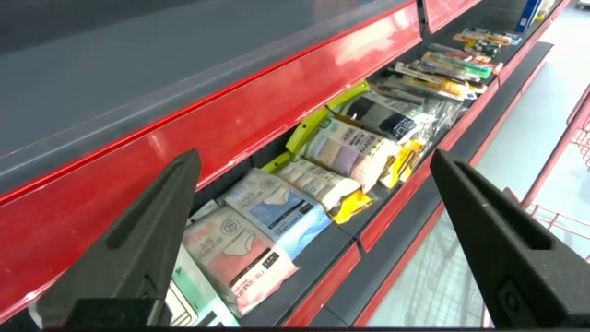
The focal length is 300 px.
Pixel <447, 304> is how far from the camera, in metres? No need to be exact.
The camera is 1.01m from pixel <447, 304>.

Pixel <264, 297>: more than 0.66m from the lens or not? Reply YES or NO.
NO

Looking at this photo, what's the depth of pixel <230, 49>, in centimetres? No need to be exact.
It's 19cm away.

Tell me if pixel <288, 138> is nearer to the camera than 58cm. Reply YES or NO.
NO

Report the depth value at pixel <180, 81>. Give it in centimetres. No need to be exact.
16cm from the camera.

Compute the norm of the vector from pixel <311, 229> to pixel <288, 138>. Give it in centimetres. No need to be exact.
~27cm

